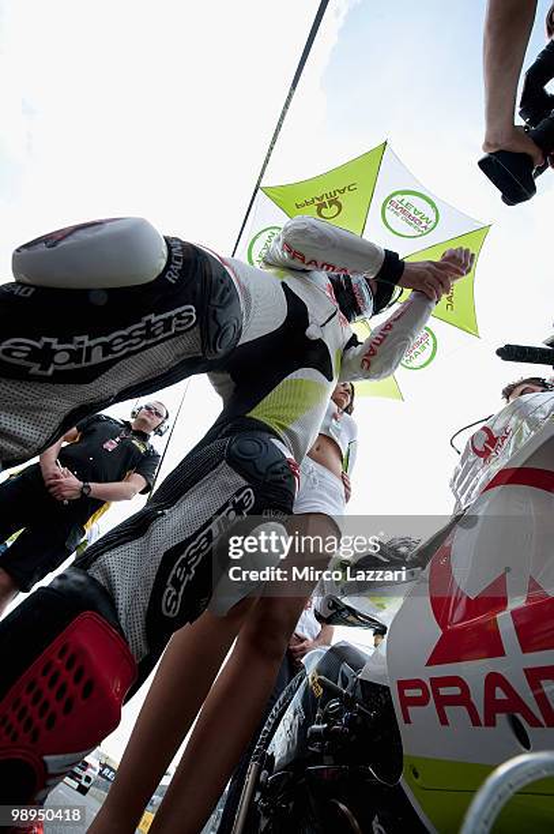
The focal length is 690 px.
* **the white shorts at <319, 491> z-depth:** 2.47 m.
